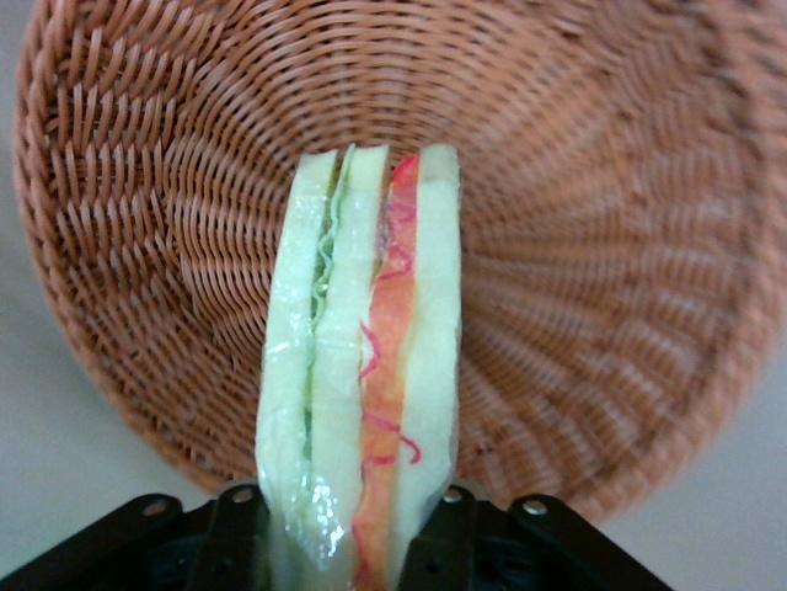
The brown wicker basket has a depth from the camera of 19 cm.
